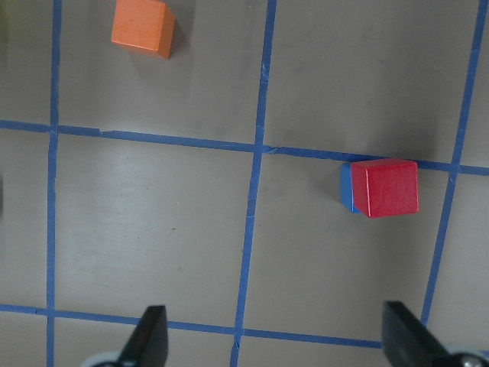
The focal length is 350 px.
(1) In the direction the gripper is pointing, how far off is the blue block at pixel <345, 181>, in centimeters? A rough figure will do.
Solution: 25 centimeters
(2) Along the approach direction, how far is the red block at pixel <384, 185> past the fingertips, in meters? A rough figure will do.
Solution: 0.18 meters
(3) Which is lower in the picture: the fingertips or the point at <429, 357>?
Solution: The point at <429, 357>
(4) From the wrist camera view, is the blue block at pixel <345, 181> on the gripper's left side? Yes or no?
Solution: No
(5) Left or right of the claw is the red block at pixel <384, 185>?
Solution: Right
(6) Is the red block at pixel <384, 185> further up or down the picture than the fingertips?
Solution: Up
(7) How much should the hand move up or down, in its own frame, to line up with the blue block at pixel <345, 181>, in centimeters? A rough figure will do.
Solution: 4 centimeters up
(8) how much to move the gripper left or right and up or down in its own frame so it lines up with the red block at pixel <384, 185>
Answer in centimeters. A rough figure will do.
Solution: 12 centimeters right, 4 centimeters up
